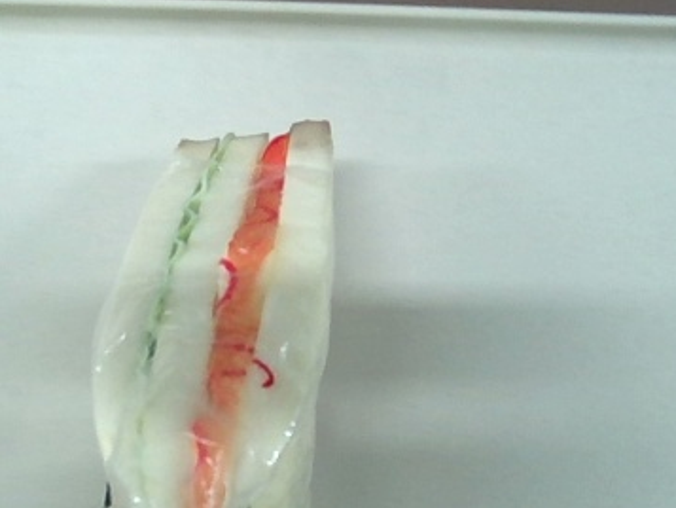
Input: Work out which of the sandwich @ (218,380) and point (184,239) is closer to the camera.
Output: sandwich @ (218,380)
Input: Find the distance between point (635,27) and the camera. [centimeters] Leave out the unit.
Output: 27.2
Input: what's the real distance point (409,42) to the sandwich @ (218,380)
[centimeters] Leave out the unit.
Output: 16.6
Input: depth of point (31,199)
[centimeters] Leave out the unit.
Output: 24.3
Input: Need depth of point (419,505) from the camera. [centimeters] Leave out the unit.
Output: 27.6
